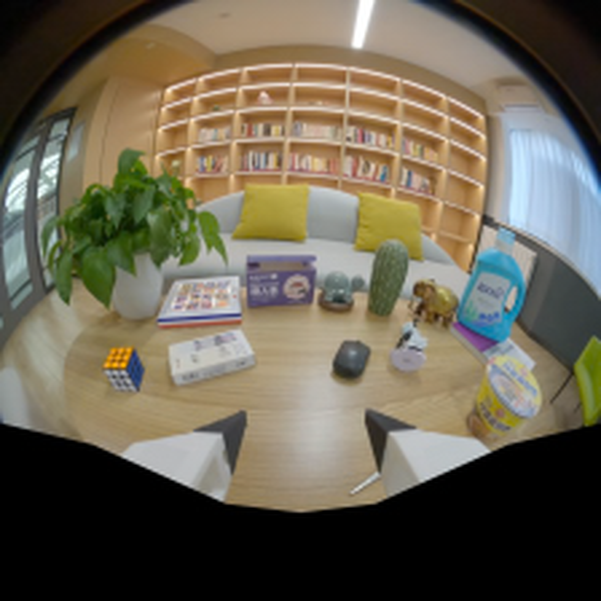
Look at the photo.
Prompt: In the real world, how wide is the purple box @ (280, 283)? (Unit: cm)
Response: 15.6

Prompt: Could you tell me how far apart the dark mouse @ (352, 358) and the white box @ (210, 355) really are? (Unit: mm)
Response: 236

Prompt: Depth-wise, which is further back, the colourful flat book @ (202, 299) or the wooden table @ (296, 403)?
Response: colourful flat book

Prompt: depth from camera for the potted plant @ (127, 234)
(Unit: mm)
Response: 319

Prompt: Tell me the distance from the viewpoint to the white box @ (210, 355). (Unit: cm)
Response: 36.1

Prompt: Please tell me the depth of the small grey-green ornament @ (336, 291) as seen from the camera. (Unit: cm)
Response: 54.3

